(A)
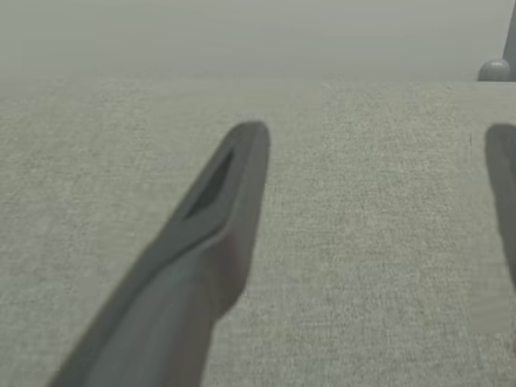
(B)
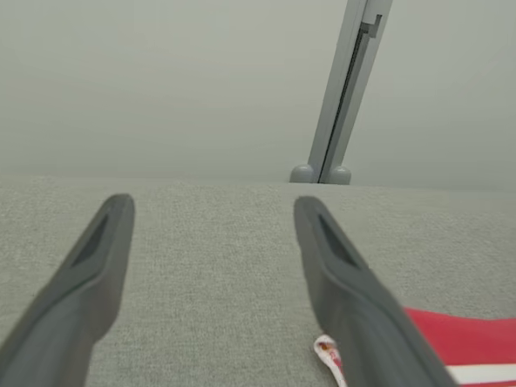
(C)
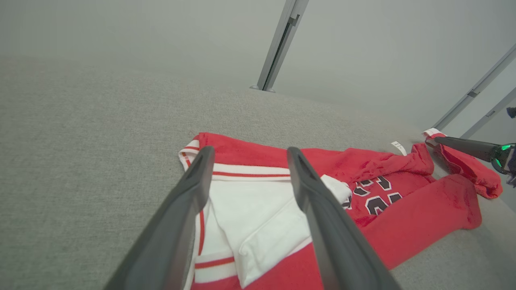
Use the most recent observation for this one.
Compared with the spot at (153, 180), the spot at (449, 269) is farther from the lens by 34 mm.
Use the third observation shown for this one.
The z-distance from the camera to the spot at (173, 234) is 61 mm.
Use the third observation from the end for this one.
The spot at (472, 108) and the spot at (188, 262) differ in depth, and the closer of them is the spot at (188, 262).
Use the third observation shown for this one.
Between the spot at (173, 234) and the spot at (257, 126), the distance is 257 mm.
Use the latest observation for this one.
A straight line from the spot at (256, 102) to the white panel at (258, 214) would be 243 mm long.
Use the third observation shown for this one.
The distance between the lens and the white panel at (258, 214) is 182 mm.
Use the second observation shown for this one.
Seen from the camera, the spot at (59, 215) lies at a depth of 345 mm.
